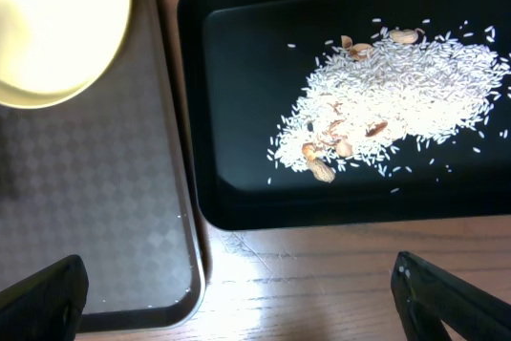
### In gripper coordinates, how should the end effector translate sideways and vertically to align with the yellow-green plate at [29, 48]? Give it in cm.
18.4 cm to the left / 5.4 cm up

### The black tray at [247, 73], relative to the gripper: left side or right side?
Right

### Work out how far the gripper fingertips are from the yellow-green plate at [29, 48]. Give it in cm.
About 29.4 cm

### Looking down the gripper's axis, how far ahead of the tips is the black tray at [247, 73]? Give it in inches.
About 7.7 in

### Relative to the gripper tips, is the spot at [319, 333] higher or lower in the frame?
Lower

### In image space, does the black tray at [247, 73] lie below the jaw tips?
No

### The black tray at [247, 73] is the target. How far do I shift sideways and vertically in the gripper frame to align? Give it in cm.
1.1 cm to the right / 3.5 cm up

